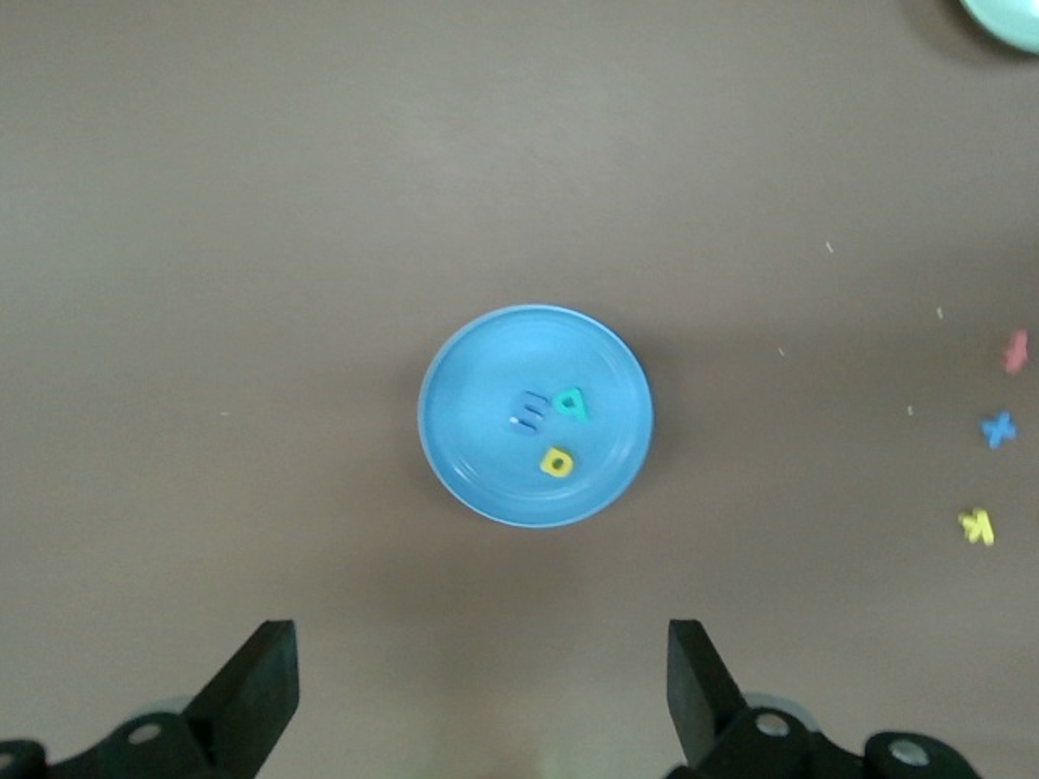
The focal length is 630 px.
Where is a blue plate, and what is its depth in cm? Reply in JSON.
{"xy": [536, 404], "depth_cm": 54.7}
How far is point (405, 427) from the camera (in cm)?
56.4
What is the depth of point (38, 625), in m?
0.624
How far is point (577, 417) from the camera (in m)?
0.549
